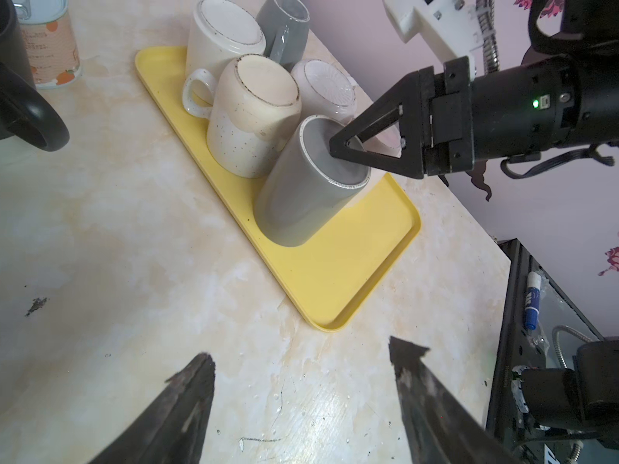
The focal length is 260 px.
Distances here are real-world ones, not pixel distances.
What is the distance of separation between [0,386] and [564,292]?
856 mm

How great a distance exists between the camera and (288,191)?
23.7 centimetres

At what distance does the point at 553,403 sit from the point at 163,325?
0.451m

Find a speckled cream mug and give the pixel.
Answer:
[252, 120]

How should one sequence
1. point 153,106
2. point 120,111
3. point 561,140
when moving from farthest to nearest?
point 153,106 > point 120,111 > point 561,140

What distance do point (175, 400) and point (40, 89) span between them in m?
0.325

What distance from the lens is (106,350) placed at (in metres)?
0.192

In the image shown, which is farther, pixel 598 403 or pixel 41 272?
pixel 598 403

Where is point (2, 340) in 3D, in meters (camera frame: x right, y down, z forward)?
(-0.202, 0.067, 0.169)

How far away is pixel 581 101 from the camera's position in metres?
0.153

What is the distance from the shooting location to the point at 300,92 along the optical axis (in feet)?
0.870

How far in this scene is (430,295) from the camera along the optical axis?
384 mm

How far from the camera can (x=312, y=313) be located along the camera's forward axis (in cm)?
28.0

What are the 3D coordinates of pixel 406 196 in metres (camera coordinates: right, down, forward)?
(0.157, -0.056, 0.427)

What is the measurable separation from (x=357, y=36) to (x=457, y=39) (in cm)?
46.9

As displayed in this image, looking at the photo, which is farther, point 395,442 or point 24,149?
point 395,442

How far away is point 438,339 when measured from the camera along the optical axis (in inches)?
14.08

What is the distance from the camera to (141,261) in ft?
0.735
